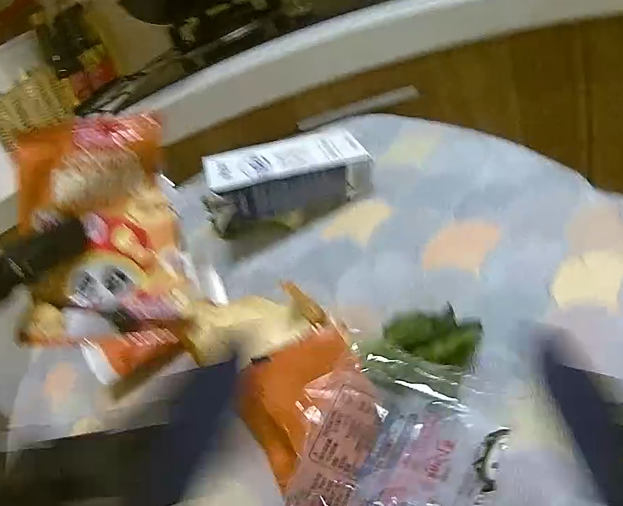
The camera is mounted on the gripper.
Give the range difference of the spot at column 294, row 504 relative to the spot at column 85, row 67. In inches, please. -24.6in
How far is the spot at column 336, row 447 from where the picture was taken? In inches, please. 7.8in
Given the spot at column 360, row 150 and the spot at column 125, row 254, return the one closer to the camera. the spot at column 125, row 254
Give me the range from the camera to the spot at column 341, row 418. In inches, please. 7.9in
